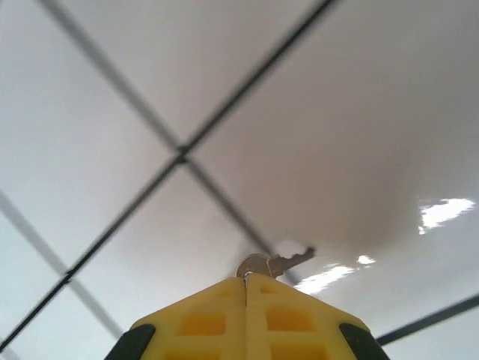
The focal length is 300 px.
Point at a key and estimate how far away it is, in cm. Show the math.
Position in the image: (278, 264)
Edge pixels: (270, 269), (314, 255)
Size in the image = √((314 - 270)² + (269 - 255)²) = 46 px
Real size ≈ 1.8 cm
Distance = focal length · real size / size in the image = 300 · 1.8 / 46 = 11.7 cm
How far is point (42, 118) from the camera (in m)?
0.128
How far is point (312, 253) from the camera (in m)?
0.106
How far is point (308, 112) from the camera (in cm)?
9.3
